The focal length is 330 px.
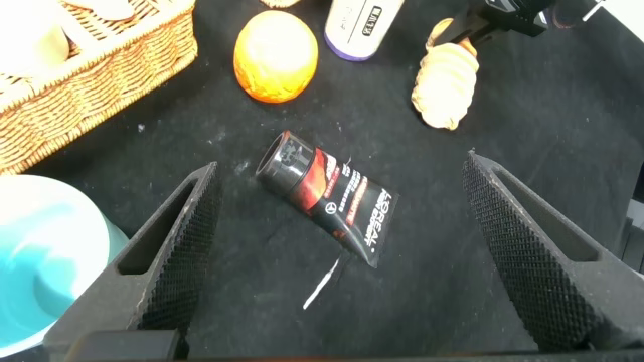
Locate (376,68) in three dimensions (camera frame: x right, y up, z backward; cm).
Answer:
(6.9, 12.6, -36.8)

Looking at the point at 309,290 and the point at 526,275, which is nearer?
the point at 526,275

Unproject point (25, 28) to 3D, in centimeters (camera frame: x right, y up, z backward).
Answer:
(-20.3, 10.6, -22.6)

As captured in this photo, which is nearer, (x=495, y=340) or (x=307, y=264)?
(x=307, y=264)

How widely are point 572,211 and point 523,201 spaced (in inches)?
14.46

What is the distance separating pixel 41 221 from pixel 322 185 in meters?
0.181

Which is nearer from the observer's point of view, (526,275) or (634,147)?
(526,275)

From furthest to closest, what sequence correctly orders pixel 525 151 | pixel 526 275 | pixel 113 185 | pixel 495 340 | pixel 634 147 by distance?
1. pixel 634 147
2. pixel 525 151
3. pixel 495 340
4. pixel 113 185
5. pixel 526 275

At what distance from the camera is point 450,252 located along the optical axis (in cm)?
30.9

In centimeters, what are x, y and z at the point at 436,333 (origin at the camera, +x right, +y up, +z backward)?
(10.3, -13.2, -27.7)

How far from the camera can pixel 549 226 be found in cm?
8.7

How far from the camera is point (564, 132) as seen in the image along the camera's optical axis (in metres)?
0.420

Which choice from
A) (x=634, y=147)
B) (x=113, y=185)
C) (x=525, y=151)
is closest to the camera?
(x=113, y=185)

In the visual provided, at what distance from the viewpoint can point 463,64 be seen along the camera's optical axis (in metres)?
0.351

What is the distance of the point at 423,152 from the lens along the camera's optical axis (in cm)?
34.3

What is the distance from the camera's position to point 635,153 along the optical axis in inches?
17.57

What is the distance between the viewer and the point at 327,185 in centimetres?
25.8

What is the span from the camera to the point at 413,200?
31.9 centimetres

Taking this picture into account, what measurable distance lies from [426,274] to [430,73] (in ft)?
0.686

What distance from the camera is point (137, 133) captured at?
0.267 metres

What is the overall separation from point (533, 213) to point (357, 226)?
0.186 meters

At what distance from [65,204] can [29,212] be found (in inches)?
1.11

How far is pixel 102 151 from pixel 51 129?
0.035 metres
